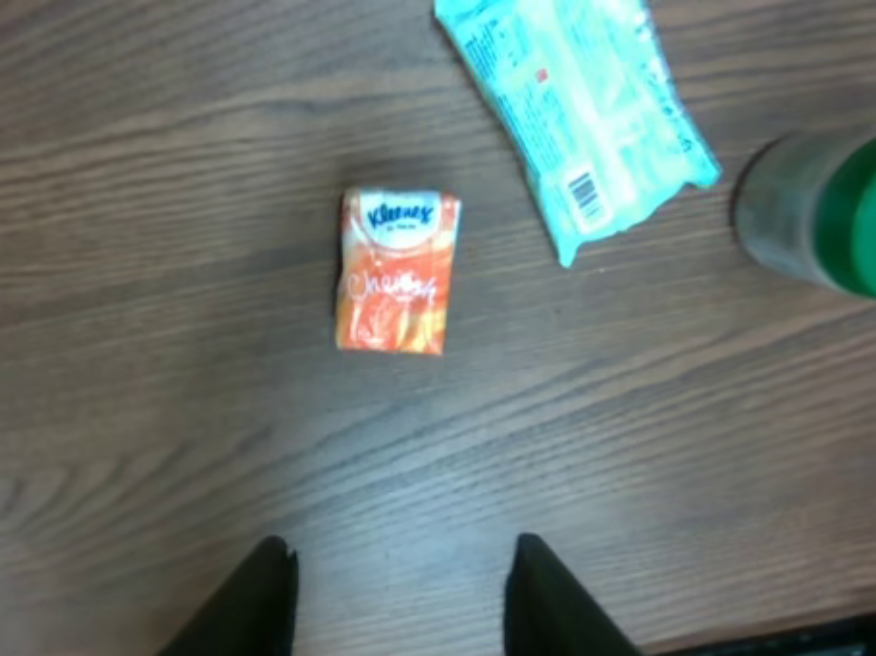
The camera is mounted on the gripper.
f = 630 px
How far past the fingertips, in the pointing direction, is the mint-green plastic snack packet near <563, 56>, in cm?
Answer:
21.7 cm
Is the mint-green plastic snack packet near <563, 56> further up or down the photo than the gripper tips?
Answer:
up
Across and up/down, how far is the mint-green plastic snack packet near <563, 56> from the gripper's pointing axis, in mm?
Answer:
right 72 mm / up 67 mm
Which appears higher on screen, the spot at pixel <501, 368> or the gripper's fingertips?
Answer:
the spot at pixel <501, 368>
